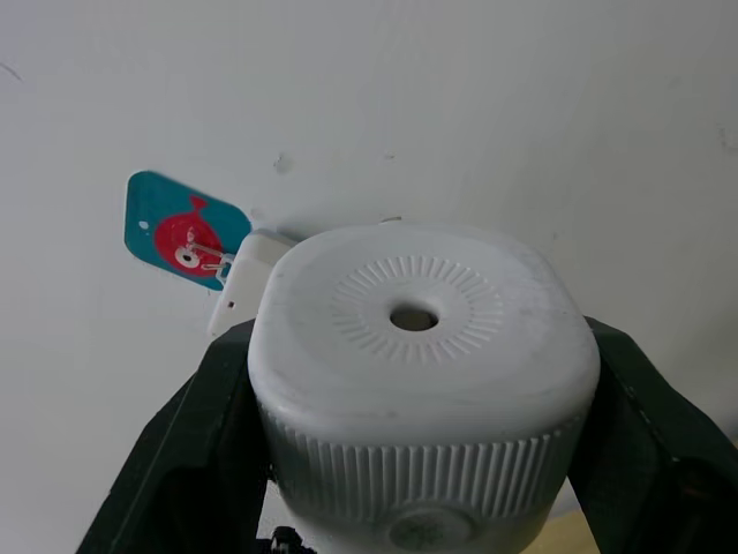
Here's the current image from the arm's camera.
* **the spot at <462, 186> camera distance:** 9.7 inches
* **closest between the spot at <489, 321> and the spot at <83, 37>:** the spot at <489, 321>
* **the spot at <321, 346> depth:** 2.7 inches
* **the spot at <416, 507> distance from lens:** 2.6 inches
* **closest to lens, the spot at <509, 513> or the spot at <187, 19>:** the spot at <509, 513>
